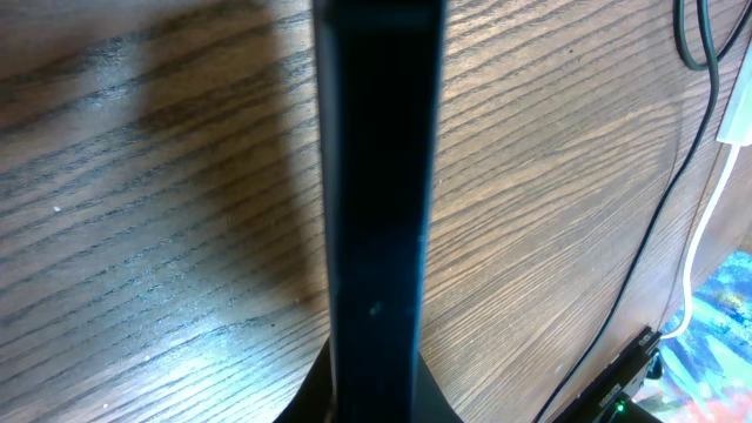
Gripper-to-dark vertical bar alignment offset, please. [m] Reply in plain English.
Answer: For a straight-on approach to the dark vertical bar, shift the end effector 0.00 m to the right and 0.07 m up.
